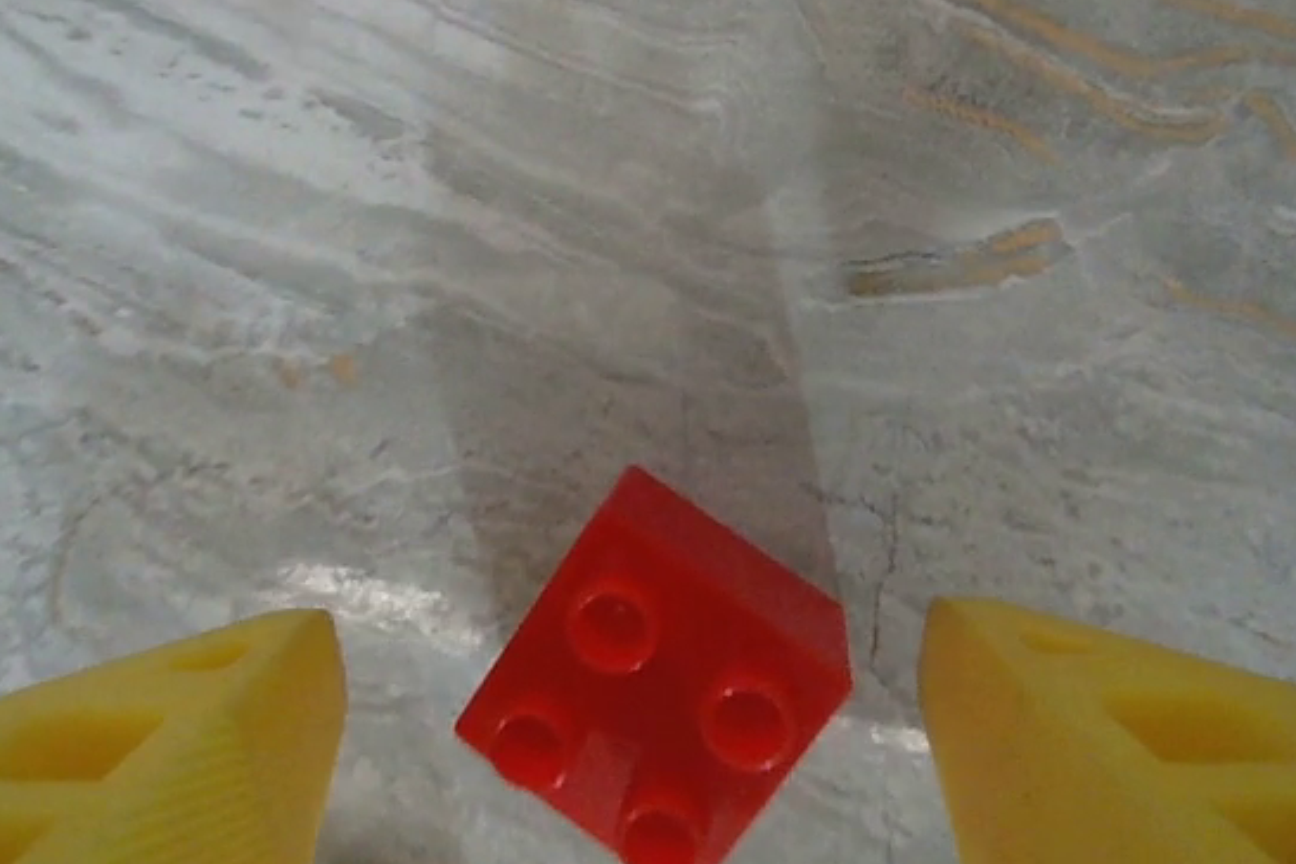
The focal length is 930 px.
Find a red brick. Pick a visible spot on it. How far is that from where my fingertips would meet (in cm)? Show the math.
Where the fingertips would meet: pixel (632, 649), depth ≈ 9.3 cm
Red brick: pixel (664, 675), depth ≈ 9.3 cm
Ahead = object depth - fingertip depth = 9.3 - 9.3 = 0.0 cm
Right of the fingertips ≈ 0.3 cm
Down from the fingertips ≈ 0.3 cm
Distance = √(ahead² + right² + down²) = √(0.0² + 0.3² + 0.3²) = 0.4 cm
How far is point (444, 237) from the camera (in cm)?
11.7
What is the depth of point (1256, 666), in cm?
10.3
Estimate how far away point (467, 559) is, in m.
0.119
